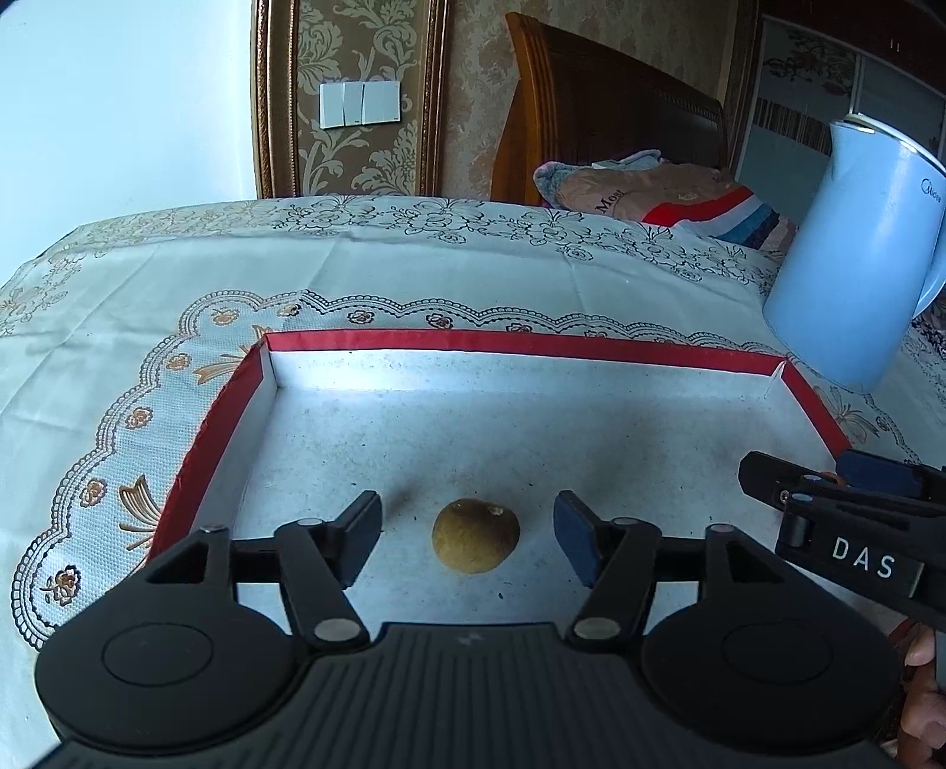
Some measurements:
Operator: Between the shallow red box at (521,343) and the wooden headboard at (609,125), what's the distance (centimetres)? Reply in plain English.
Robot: Approximately 127.3cm.
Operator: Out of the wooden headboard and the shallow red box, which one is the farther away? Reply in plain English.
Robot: That's the wooden headboard.
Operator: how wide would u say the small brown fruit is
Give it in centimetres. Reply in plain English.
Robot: I'd estimate 3.0cm.
